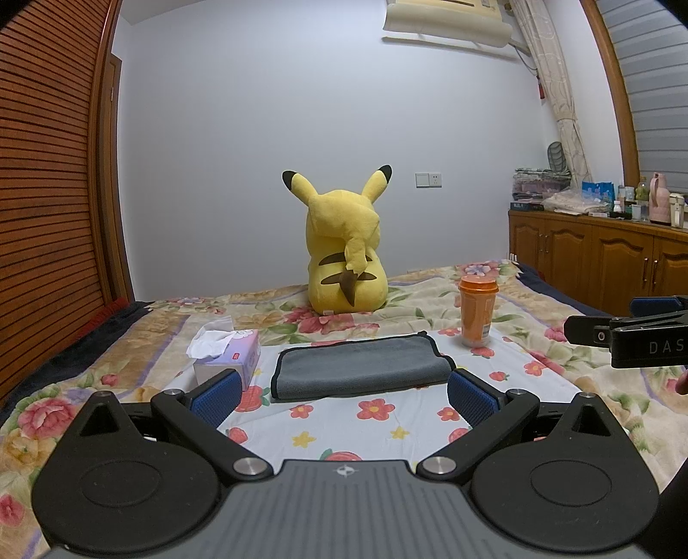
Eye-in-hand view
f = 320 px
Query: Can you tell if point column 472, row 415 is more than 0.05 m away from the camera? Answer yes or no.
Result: Yes
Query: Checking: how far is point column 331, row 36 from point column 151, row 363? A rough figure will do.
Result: 2.05 m
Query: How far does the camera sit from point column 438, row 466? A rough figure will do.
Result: 0.06 m
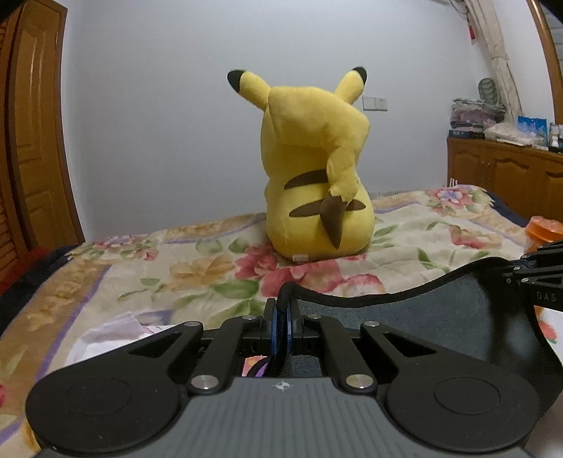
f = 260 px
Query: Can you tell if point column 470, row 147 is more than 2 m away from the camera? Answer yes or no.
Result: No
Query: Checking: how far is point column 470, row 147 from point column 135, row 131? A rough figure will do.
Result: 2.06 m
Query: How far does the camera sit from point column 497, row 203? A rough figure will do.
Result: 0.71 m
